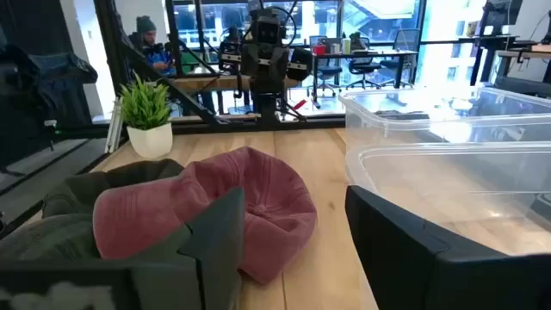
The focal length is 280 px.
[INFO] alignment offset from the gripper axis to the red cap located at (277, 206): left 1cm, down 13cm
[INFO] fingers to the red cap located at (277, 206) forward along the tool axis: 21cm
